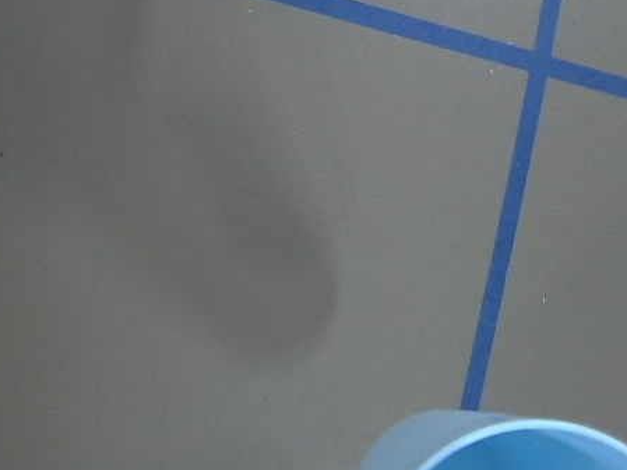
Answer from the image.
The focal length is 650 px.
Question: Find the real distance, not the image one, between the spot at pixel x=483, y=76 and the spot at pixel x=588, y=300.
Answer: A string stretched from the spot at pixel x=483, y=76 to the spot at pixel x=588, y=300 would measure 123 mm.

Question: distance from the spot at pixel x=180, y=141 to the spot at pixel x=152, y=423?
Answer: As the crow flies, the spot at pixel x=180, y=141 to the spot at pixel x=152, y=423 is 121 mm.

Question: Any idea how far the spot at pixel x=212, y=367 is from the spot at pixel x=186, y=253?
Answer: The distance of the spot at pixel x=212, y=367 from the spot at pixel x=186, y=253 is about 51 mm.

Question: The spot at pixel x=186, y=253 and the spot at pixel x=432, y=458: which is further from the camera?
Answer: Between the spot at pixel x=186, y=253 and the spot at pixel x=432, y=458, the more distant from the lens is the spot at pixel x=186, y=253.

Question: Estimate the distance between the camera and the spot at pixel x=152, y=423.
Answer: The z-distance from the camera to the spot at pixel x=152, y=423 is 279 mm.

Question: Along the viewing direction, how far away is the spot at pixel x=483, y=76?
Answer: The estimated depth of the spot at pixel x=483, y=76 from the camera is 302 mm.

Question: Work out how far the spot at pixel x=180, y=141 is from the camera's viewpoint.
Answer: Along the camera's viewing axis, the spot at pixel x=180, y=141 is 273 mm out.

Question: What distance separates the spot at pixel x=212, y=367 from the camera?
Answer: The spot at pixel x=212, y=367 sits 284 mm from the camera.

